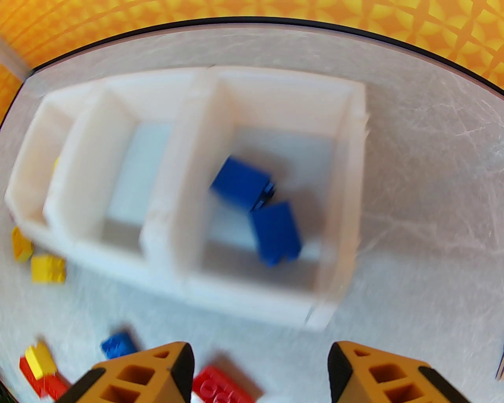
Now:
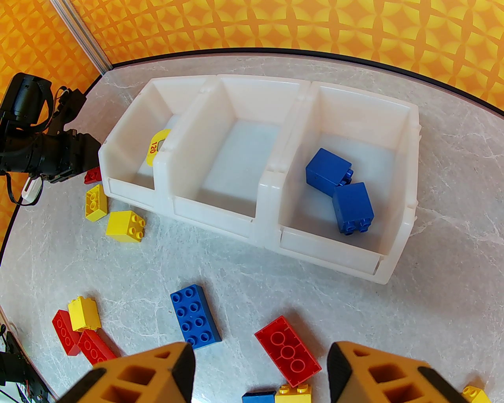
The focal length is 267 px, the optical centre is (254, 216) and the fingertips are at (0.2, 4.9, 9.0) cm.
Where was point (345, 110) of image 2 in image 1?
[261, 97]
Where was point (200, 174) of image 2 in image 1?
[102, 202]
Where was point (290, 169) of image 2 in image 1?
[178, 207]
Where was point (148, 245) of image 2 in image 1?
[72, 287]
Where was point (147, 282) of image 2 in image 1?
[80, 326]
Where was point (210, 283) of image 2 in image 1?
[134, 326]
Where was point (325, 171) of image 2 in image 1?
[235, 190]
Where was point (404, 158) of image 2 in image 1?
[344, 159]
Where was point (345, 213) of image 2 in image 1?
[265, 245]
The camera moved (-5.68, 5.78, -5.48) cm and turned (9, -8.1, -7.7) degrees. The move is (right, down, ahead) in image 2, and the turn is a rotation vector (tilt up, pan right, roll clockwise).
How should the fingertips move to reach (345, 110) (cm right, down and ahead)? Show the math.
Match in image 1: (261, 97)
Lens distortion: too large to triangulate
Depth: about 26.4 cm
Right of the camera: about 10.1 cm
Down from the camera: about -11.7 cm
From the fingertips = (right, down, depth) - fingertips = (10.1, -11.7, 26.4) - (0.2, 4.9, 9.0) = (9.9, -16.6, 17.4) cm
Is that point where the fingertips would close? no
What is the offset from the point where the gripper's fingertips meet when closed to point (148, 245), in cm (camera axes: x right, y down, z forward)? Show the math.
Match in image 1: (72, 287)
Lens distortion: too large to triangulate
Depth: about 31.2 cm
Right of the camera: about -13.2 cm
Down from the camera: about 3.7 cm
From the fingertips = (right, down, depth) - fingertips = (-13.2, 3.7, 31.2) - (0.2, 4.9, 9.0) = (-13.4, -1.2, 22.2) cm
Is that point where the fingertips would close? no
